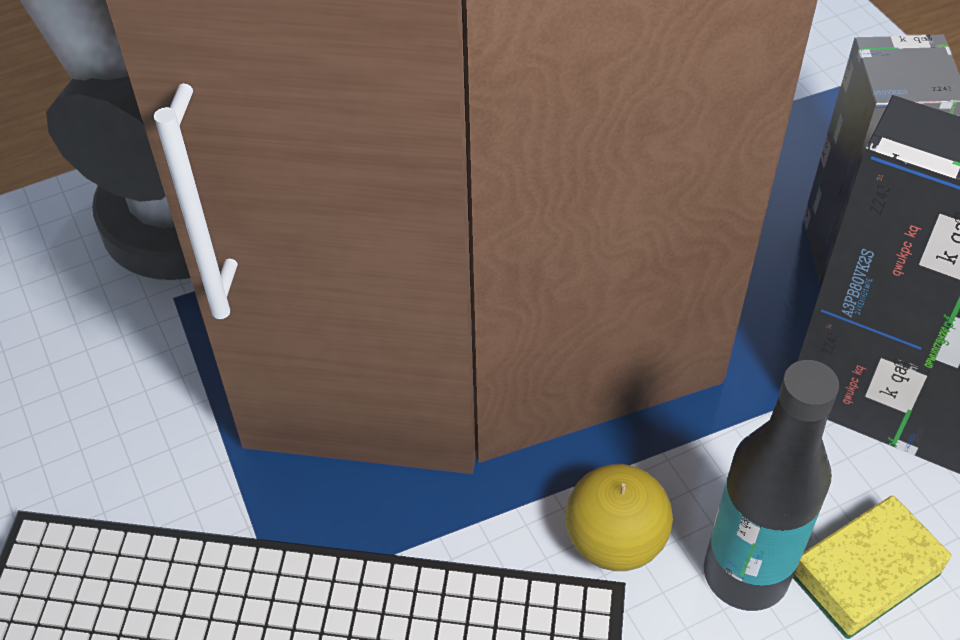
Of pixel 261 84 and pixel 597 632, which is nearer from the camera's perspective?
pixel 261 84

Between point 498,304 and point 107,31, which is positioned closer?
point 498,304

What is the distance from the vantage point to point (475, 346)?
0.82m

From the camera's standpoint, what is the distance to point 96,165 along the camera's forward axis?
3.179 ft

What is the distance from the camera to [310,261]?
0.76m

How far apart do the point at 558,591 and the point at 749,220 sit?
28.0 centimetres

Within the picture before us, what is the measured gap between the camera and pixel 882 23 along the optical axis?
1235mm

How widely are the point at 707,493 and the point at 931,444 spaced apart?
0.543 feet

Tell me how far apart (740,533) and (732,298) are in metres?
0.18

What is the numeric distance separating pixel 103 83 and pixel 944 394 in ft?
2.08

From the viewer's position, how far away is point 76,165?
978 millimetres

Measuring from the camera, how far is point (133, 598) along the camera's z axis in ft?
2.81

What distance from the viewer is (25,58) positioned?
2.36 m

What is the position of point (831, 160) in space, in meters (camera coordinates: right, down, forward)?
(0.275, -0.125, 0.991)

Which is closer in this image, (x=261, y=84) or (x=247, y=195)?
(x=261, y=84)

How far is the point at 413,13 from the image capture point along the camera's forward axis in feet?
1.96

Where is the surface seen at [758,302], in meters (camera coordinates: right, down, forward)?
(0.226, -0.014, 1.026)
